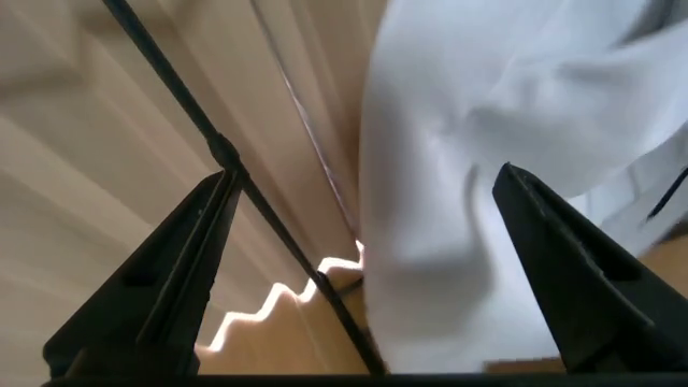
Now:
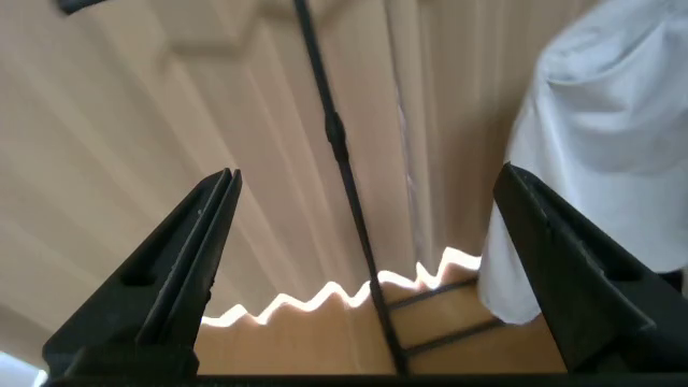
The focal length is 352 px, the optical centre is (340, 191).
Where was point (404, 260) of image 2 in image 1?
[342, 244]
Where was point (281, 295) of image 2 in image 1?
[228, 314]
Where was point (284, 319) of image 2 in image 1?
[238, 337]
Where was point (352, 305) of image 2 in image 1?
[303, 301]
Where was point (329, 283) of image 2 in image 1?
[275, 285]
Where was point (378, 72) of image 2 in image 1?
[260, 68]
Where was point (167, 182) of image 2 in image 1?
[42, 247]
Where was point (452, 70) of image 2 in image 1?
[340, 50]
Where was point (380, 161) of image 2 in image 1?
[290, 159]
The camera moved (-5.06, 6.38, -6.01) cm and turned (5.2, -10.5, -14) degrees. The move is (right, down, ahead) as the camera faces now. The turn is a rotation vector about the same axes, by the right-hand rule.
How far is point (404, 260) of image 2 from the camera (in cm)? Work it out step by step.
In image 1: (342, 244)
Lens distortion: small
With the camera's turn undone = (342, 244) rotated by (-5.2, 10.5, 14) degrees = (390, 285)
Disparity in y = 285 - 260 = 25 px
Pixels from centre = 285 - 191 = 94 px
Depth = (focal length * move down - pixels from centre * move ahead) / disparity = (352 * 6.38 - 94 * (-6.01)) / 25 = (2245.76 - (-564.94)) / 25 = 2810.7 / 25 = 112.4 cm
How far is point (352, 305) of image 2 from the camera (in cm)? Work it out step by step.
In image 1: (303, 301)
Lens distortion: small
With the camera's turn undone = (303, 301) rotated by (-5.2, 10.5, 14) degrees = (337, 331)
Disparity in y = 331 - 305 = 26 px
Pixels from centre = 331 - 191 = 140 px
Depth = (focal length * move down - pixels from centre * move ahead) / disparity = (352 * 6.38 - 140 * (-6.01)) / 26 = (2245.76 - (-841.4)) / 26 = 3087.16 / 26 = 118.7 cm
